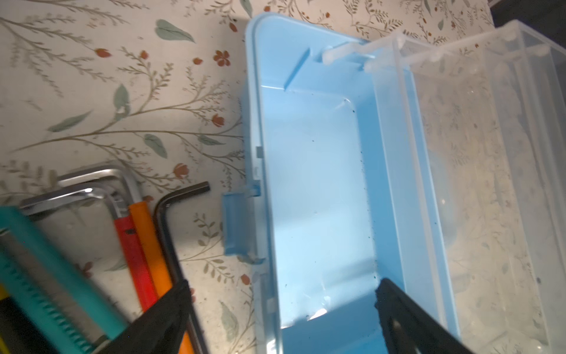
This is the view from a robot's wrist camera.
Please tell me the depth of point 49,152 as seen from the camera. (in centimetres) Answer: It's 13.7 cm away.
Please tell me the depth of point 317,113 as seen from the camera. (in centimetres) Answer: It's 22.4 cm away.
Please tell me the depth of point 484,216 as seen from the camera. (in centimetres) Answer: It's 31.9 cm away.
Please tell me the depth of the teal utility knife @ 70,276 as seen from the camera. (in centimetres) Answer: It's 12.4 cm away.
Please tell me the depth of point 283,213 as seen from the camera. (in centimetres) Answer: It's 19.1 cm away.
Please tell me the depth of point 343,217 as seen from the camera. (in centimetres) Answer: It's 21.7 cm away.
